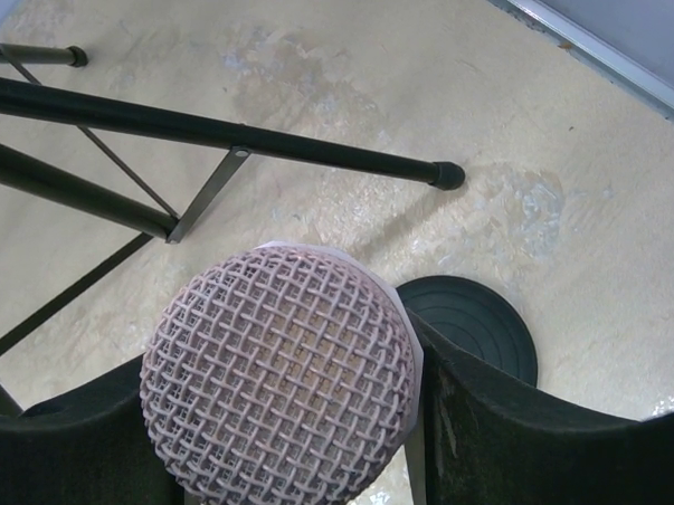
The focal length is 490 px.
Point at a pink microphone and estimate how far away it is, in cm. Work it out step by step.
Position in the image: (276, 373)
Opposite edges: (193, 495), (365, 270)
Apparent size = √((365 − 193)² + (495 − 270)²) = 283 px
Real size ≈ 4.7 cm
Distance = focal length × real size ÷ apparent size = 490 × 4.7 ÷ 283 = 8.1 cm
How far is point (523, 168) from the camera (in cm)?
31.8
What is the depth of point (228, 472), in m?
0.079
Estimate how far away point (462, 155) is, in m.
0.332
